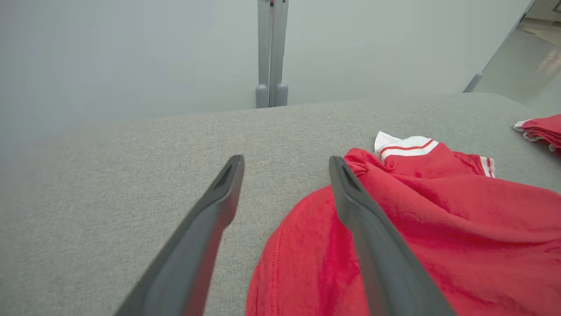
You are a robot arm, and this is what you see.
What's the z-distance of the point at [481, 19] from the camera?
28.8in

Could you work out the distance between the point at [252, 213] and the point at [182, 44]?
19.6in

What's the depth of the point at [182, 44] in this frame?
20.8in

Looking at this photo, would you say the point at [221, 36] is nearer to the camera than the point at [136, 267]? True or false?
False

